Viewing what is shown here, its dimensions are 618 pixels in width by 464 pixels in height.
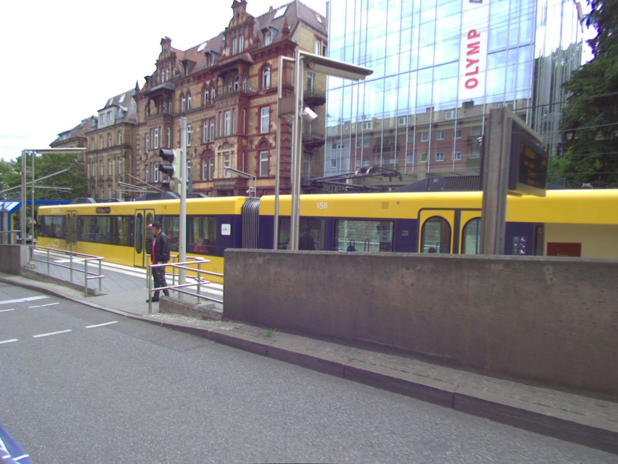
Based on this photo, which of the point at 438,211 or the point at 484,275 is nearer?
the point at 484,275

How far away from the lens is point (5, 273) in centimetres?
1428

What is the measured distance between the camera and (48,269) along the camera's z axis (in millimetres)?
13969

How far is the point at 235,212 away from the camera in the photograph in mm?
10949

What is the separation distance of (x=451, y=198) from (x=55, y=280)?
10748 millimetres

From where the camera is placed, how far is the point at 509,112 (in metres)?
3.62

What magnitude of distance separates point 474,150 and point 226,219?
20.2 metres

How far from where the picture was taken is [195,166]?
39767 mm

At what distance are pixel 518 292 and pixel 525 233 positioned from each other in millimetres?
3328

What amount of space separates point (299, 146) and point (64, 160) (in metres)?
57.1

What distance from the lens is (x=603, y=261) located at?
3.05 meters

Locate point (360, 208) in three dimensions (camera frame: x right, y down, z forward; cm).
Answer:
(107, -48, 811)

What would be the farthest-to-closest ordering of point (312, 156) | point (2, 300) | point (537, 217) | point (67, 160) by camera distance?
point (67, 160)
point (312, 156)
point (2, 300)
point (537, 217)

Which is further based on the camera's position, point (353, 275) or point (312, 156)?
point (312, 156)

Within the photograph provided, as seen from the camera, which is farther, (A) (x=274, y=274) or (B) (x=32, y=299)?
(B) (x=32, y=299)

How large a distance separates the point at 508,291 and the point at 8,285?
47.5 feet

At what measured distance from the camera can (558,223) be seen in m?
5.92

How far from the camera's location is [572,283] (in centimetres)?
318

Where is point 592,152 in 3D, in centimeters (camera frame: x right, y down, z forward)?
(1417, -388, 1980)

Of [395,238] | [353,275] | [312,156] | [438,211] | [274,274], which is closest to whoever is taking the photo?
[353,275]

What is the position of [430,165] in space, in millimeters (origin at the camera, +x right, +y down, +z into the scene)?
(8394, -4440, 26890)

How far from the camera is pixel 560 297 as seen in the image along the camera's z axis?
3219mm

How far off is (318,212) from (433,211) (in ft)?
8.53
